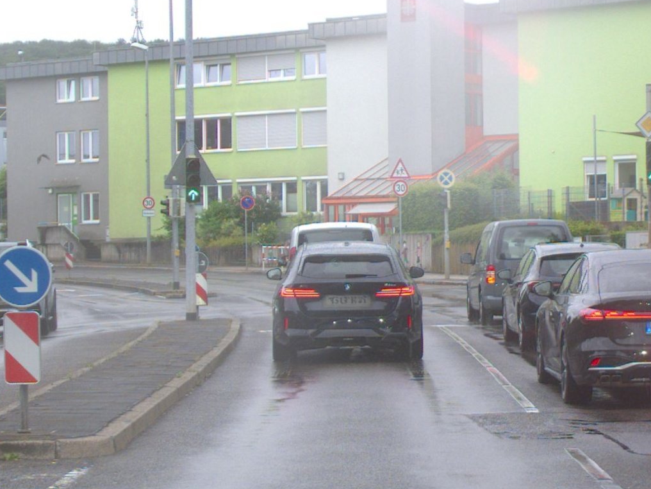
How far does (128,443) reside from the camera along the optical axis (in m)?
15.4

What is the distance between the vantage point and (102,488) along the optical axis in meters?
13.4

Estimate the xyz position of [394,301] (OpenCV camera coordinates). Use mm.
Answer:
(840, 694, 26836)

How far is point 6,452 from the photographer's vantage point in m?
15.2

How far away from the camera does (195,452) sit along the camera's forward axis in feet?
51.2

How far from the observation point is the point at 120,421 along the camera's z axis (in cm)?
1558

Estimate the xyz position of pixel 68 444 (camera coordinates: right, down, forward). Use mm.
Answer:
(-1777, 1373, 15217)

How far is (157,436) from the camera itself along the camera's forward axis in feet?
54.7

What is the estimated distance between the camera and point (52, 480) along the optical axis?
1356 cm

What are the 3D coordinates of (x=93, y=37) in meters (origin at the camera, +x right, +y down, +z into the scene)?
(-1.64, -1.45, 15.61)

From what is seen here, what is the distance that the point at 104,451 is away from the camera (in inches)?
603

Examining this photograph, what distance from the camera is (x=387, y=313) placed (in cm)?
2683
